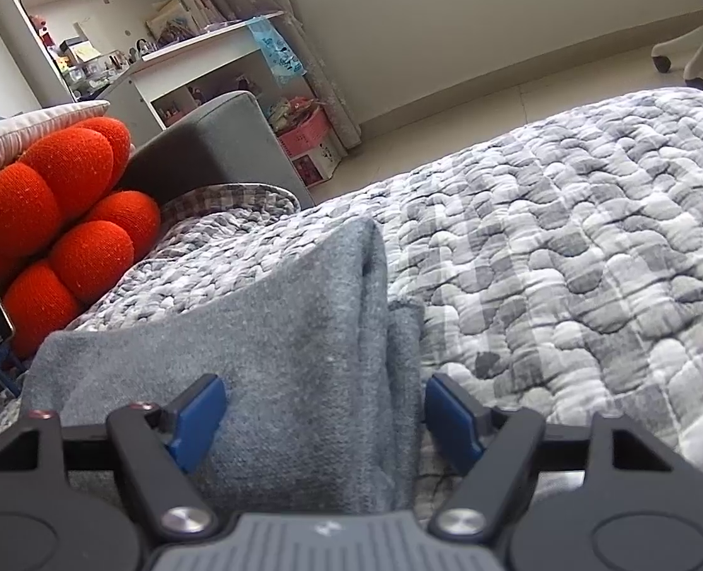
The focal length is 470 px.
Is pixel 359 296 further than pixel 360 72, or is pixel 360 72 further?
pixel 360 72

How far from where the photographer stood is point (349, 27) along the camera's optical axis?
72.32 inches

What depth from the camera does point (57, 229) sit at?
54.2cm

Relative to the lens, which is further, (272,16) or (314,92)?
(314,92)

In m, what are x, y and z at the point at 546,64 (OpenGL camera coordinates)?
(0.835, 0.922, -1.694)

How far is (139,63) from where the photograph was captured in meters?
1.033

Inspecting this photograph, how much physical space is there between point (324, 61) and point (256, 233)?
1.803 m

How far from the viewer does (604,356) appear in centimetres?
13.2

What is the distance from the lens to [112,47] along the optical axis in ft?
4.942

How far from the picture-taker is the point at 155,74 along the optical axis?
1.129 m

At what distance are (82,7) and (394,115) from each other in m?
1.446

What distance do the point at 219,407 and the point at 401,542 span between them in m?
0.075

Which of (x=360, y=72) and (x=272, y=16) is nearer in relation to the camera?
(x=272, y=16)

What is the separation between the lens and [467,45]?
5.795 feet

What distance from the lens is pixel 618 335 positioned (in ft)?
0.442

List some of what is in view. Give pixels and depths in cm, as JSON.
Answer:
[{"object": "grey quilted bed", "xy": [606, 258], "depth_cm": 16.6}, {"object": "grey fleece garment", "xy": [271, 334], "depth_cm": 14.0}]

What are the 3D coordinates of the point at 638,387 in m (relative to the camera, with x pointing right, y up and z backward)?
(0.084, -0.030, -0.116)

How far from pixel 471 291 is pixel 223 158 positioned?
0.545 m
